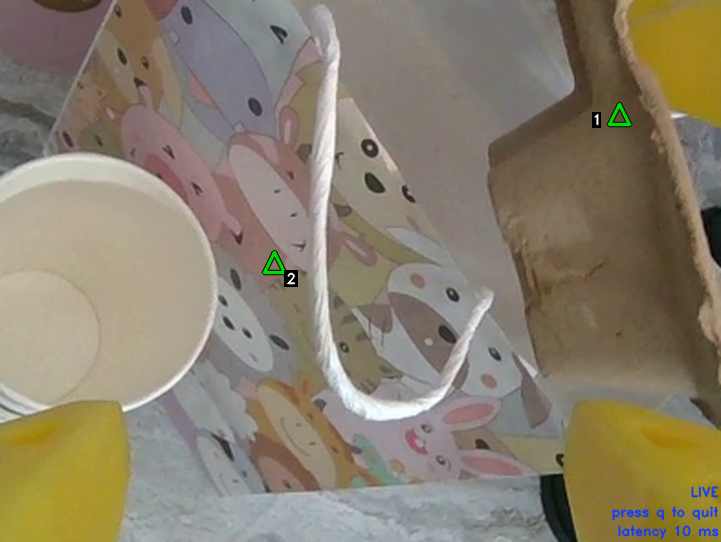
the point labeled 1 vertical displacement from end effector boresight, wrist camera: Up 14 mm
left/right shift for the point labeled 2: Left 26 mm
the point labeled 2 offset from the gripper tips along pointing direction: 154 mm
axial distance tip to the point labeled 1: 80 mm
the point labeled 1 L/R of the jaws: Right
